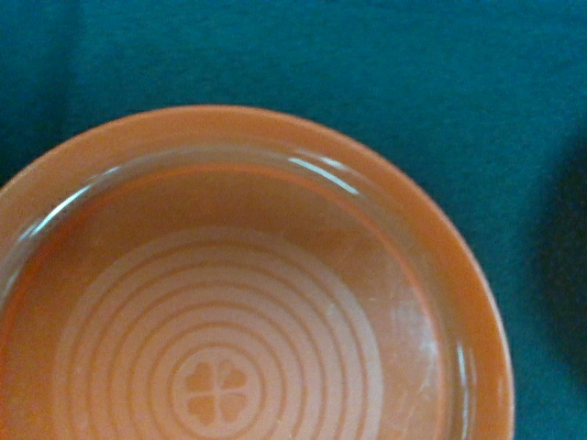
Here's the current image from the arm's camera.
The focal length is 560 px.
is the camera less than 7 centimeters away from point [503, 362]
=> no
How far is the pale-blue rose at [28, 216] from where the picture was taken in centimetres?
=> can't see any pale-blue rose
